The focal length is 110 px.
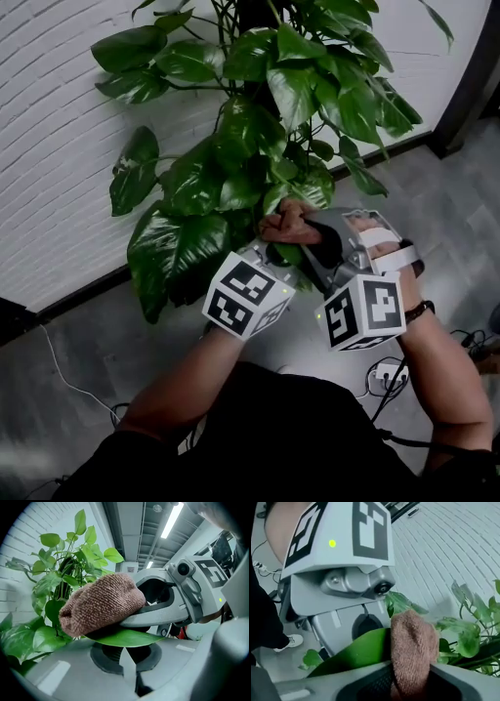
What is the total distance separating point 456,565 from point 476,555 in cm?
16.4

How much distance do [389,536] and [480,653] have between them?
0.398 metres

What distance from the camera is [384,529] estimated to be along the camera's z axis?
0.371ft

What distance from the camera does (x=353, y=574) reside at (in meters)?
0.110

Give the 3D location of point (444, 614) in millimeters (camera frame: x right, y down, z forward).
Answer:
(447, 88, 599)

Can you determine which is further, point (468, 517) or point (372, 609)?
point (468, 517)

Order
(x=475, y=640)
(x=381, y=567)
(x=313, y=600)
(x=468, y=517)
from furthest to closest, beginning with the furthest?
(x=468, y=517) → (x=475, y=640) → (x=381, y=567) → (x=313, y=600)

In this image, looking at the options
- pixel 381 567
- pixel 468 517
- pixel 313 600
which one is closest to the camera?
pixel 313 600

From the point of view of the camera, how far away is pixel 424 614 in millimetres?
482

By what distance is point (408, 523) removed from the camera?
101.8 cm

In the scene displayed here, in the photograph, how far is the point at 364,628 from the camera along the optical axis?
125 mm

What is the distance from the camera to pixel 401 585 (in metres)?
0.918

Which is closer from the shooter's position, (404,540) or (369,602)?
(369,602)

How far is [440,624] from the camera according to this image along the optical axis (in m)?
0.200

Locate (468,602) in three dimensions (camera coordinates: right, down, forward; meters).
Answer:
(0.377, 0.001, 0.330)

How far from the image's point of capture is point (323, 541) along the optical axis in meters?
0.063

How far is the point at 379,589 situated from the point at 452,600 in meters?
0.667

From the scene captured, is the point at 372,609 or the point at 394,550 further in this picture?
the point at 394,550

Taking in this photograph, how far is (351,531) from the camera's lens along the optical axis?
80 mm

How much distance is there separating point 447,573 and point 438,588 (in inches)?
5.33

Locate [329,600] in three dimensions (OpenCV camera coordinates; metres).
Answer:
(-0.043, -0.001, 0.104)

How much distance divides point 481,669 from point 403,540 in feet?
3.954

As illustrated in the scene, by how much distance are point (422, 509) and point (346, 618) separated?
1.429 m
